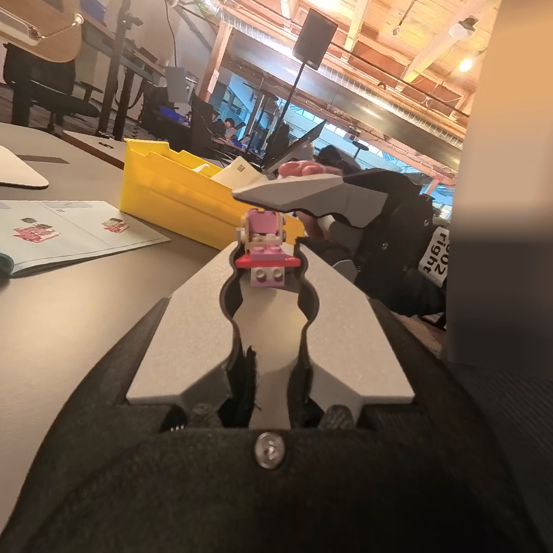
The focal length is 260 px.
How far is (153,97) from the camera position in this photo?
2979 millimetres

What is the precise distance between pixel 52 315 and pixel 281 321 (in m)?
0.223

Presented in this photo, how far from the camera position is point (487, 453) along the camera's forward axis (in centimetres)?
5.5

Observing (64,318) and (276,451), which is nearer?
(276,451)

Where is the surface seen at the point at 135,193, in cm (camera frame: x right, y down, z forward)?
(-20.7, -12.0, 37.7)

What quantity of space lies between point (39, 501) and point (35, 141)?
0.678m

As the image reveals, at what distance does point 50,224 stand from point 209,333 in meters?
0.308

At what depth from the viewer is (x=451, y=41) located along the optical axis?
342.5cm

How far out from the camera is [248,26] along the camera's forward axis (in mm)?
4691

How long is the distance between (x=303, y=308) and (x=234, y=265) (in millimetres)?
35

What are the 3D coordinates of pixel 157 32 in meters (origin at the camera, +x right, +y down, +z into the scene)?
(-2.004, -4.087, 4.288)

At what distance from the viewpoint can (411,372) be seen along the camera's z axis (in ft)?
0.231

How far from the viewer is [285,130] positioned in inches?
79.60

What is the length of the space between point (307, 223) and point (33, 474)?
0.709 ft

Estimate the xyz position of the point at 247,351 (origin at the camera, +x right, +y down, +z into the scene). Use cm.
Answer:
(-2.8, 7.2, 24.9)

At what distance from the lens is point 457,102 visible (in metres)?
4.802

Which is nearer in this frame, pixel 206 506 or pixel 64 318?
pixel 206 506

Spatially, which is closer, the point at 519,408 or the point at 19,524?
the point at 19,524

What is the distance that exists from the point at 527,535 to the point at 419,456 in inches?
0.71

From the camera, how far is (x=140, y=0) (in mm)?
4090

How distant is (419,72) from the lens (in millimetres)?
4401
